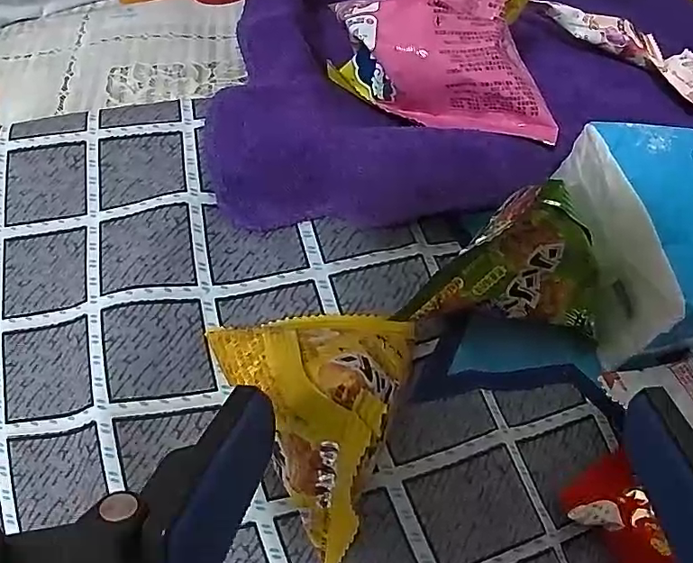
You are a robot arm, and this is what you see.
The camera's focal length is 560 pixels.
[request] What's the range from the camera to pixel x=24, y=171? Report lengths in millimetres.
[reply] 201 mm
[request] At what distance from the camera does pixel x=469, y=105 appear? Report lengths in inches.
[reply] 8.2 in
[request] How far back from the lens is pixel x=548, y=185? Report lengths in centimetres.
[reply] 14.4 cm
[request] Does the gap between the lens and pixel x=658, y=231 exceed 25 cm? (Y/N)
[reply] N
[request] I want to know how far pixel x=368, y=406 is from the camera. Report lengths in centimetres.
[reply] 11.2 cm
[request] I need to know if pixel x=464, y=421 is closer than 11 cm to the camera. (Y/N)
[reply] N
